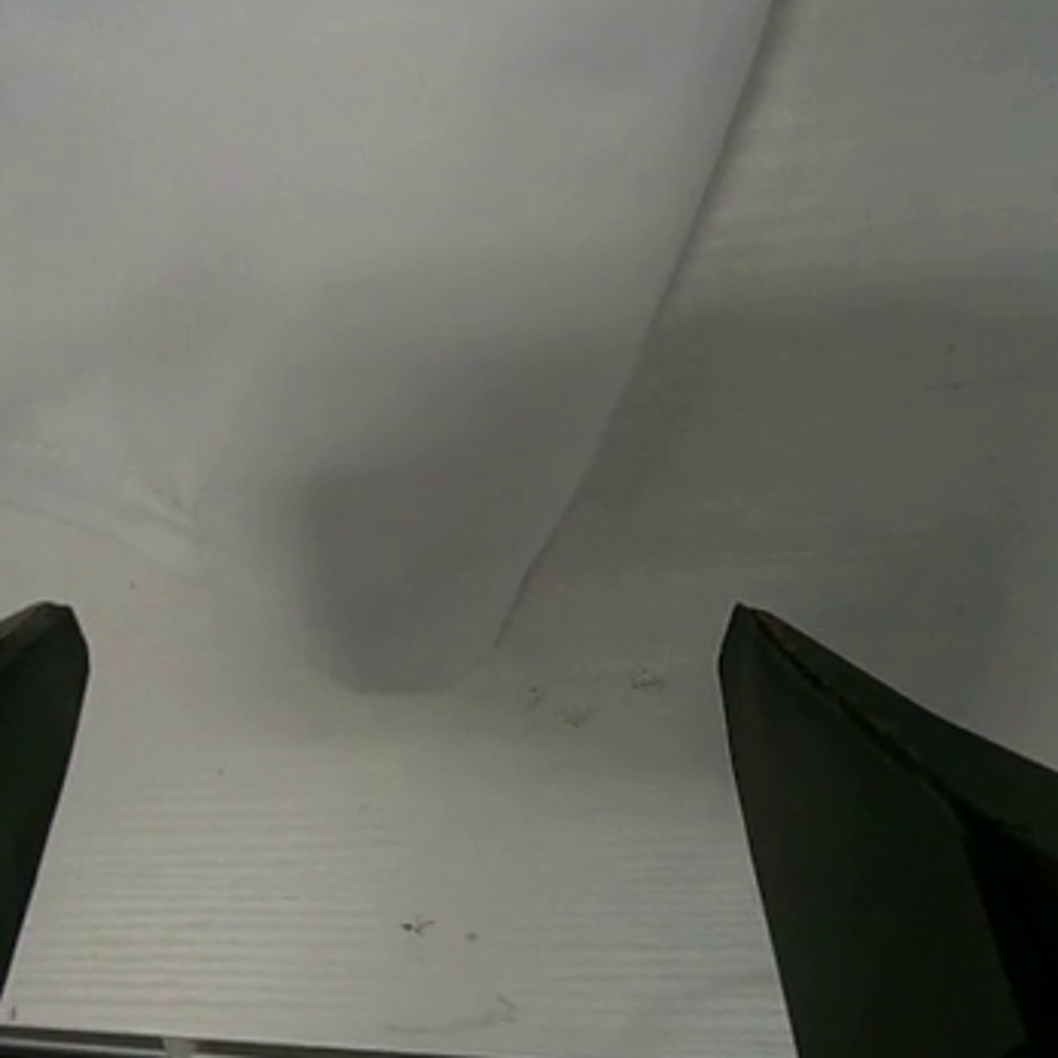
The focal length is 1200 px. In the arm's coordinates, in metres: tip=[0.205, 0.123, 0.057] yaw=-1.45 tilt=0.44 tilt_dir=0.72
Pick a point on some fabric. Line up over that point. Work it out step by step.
Fabric: pixel (184, 150)
Going straight down, the gripper lands at: (489, 463)
Error right in the image ≈ -0.047 m
Error up in the image ≈ 0.046 m
Image right, in the arm's axes = (cos(yaw), sin(yaw)) = (cos(-1.45), sin(-1.45)) = (0.121, -0.993)
Image up, in the arm's axes = (-sin(yaw), cos(yaw)) = (0.993, 0.121)
Move = error right × image right + error up × image up = -0.047 × (0.121, -0.993) + 0.046 × (0.993, 0.121) = (0.040, 0.052) m
Target = tip + move = (0.205, 0.123) + (0.040, 0.052) = (0.245, 0.175) m
Distance to move = √(0.040² + 0.052²) = 0.066 m
Lined up to begin with (within 0.02 m)? 0.066 ≥ 0.02, so no
